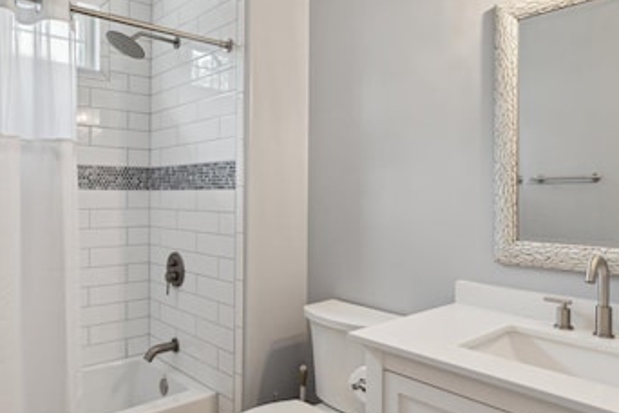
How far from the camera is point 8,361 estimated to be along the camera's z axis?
152 cm

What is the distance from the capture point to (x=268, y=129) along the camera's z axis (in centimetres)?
208

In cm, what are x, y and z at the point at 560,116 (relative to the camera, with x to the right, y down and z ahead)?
(75, -27, 143)

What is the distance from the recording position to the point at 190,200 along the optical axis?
2.35 metres

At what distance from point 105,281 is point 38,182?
1051mm

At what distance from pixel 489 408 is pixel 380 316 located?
0.82m

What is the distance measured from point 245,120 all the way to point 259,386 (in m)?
1.15

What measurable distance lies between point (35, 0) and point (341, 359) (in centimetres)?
167

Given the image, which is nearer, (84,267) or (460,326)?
(460,326)

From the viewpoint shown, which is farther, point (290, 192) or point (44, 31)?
point (290, 192)

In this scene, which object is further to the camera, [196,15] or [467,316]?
[196,15]

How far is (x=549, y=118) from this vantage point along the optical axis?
1455 millimetres

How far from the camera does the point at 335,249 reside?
82.5 inches

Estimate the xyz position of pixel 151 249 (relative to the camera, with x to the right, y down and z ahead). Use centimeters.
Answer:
(-90, 24, 269)

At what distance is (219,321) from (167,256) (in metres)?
0.57

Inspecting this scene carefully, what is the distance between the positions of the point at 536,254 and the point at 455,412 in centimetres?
60

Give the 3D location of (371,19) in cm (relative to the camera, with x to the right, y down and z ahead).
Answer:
(25, -76, 193)

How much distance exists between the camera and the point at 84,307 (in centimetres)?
249

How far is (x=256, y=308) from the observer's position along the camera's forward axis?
6.70 feet

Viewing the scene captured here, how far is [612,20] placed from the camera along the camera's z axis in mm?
1327

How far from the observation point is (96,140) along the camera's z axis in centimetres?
252

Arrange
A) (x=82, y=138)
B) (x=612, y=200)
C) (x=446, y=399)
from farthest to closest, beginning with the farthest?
(x=82, y=138) → (x=612, y=200) → (x=446, y=399)

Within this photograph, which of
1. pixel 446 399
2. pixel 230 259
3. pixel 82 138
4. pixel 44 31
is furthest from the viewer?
pixel 82 138
